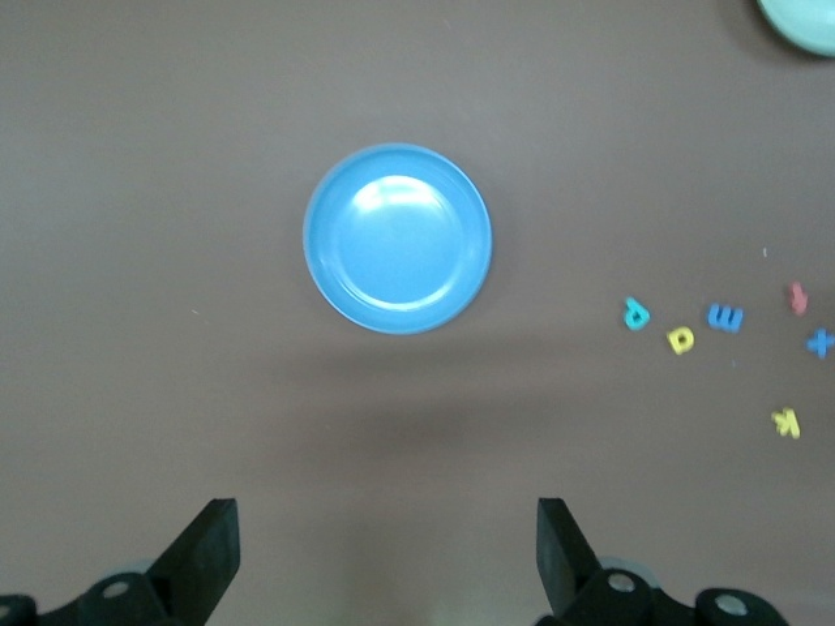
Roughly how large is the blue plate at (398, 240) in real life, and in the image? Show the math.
Actual size ~ 19.7 cm
Edge pixels: (397, 144), (397, 333)
Size in pixels = 333 - 144 = 189 px
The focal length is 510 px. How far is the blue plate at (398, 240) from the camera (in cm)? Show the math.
Distance = focal length * actual size / size in pixels = 510 * 19.7 / 189 = 53.2 cm
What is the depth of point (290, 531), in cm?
62.1
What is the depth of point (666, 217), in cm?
54.5
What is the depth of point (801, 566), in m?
0.61
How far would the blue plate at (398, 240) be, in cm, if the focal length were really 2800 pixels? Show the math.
Distance = focal length * actual size / size in pixels = 2800 * 19.7 / 189 = 291.9 cm
